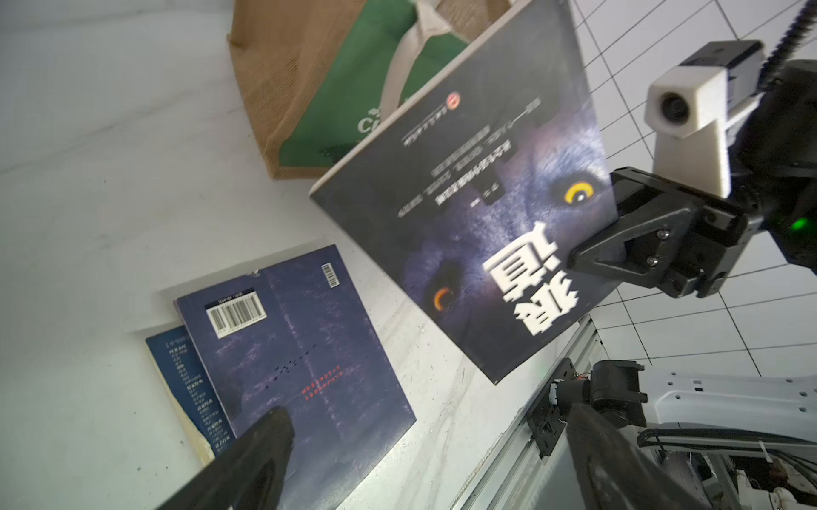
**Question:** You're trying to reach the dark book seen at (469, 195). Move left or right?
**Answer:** Right

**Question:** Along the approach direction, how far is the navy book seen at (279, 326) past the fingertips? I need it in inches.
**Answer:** 5.8 in

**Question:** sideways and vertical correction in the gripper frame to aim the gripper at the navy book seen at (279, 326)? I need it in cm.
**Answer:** 13.2 cm left / 8.6 cm down

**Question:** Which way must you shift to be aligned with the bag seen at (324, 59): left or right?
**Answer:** Left

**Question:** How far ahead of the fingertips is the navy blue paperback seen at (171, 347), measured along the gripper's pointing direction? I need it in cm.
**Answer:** 10.5 cm

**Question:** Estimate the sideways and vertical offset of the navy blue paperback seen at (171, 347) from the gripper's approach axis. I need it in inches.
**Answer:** 7.6 in left / 2.8 in down

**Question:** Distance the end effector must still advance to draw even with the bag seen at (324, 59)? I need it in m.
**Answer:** 0.196 m

